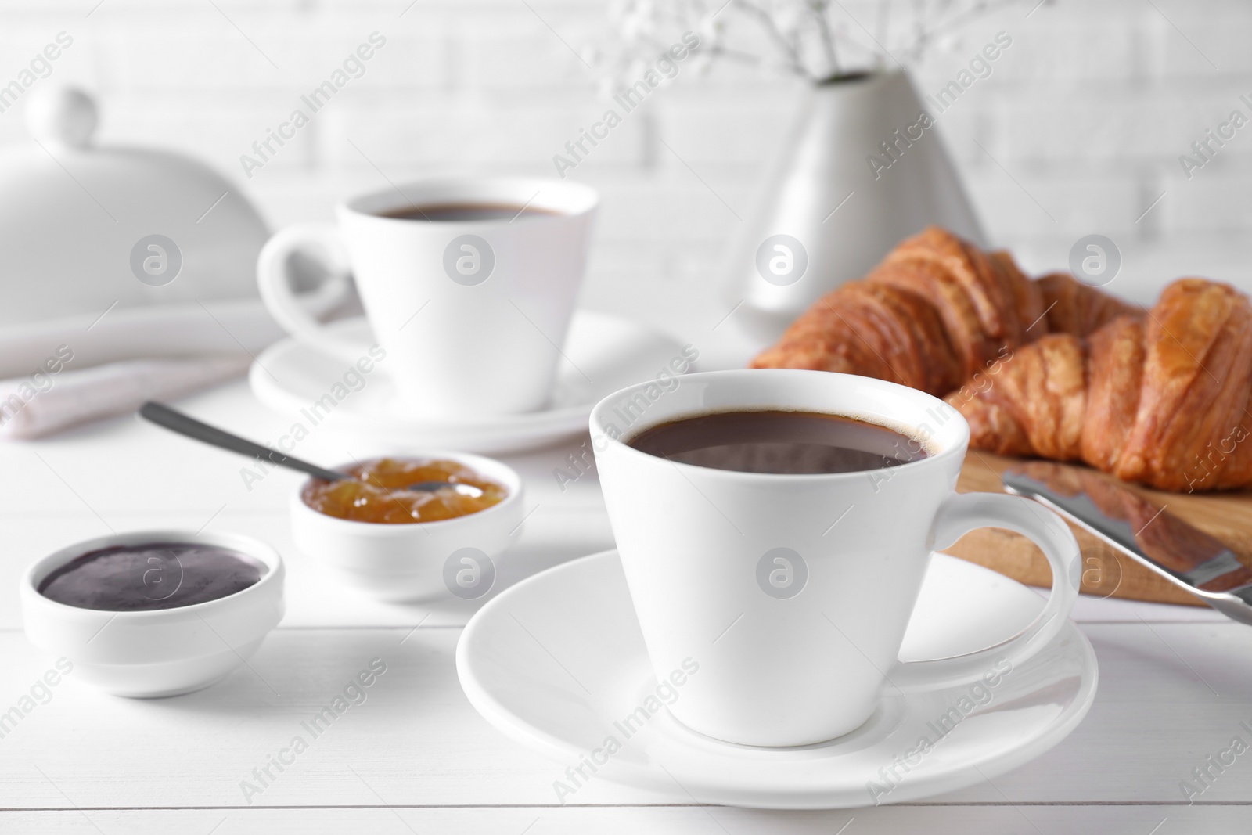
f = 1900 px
The camera is separated from the white ceramic vase near <843, 198> by 713 millimeters.
The object referred to as the white saucer near <607, 676> is roughly 147 millimeters long.
The vector from the white coffee cup near <801, 557> to the croissant near <936, 317> has a length of 238 millimeters.
The estimated width of the white coffee cup near <801, 557> is 108 millimeters.
